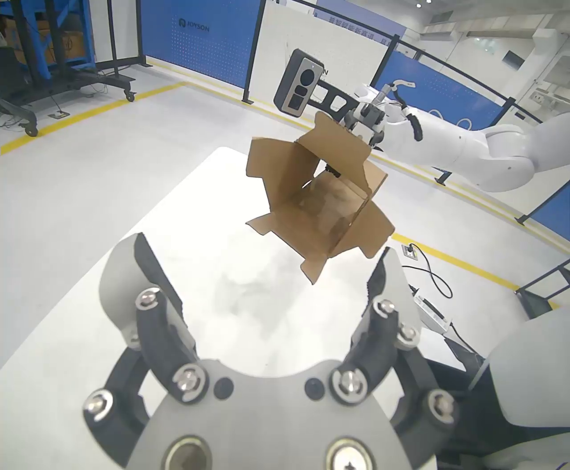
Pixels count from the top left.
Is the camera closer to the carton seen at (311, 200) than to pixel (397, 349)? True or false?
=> false
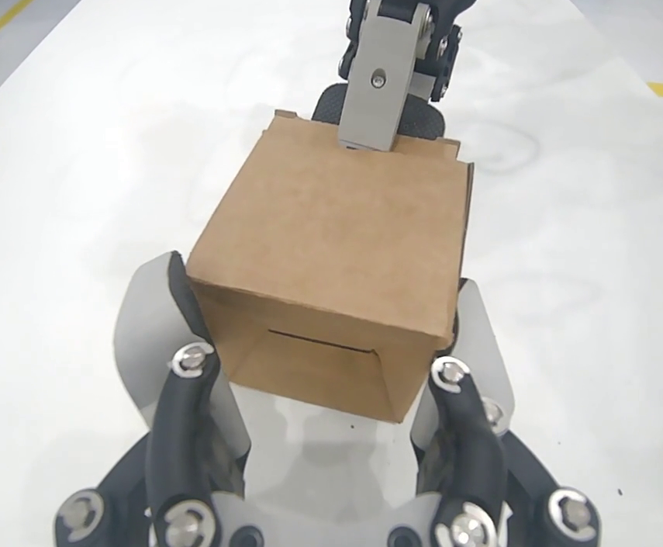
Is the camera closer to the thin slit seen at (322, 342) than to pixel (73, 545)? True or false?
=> false
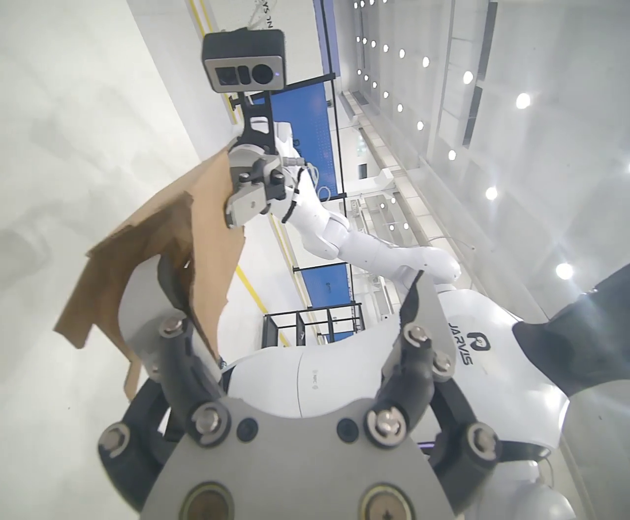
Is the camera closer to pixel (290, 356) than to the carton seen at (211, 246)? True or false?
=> false
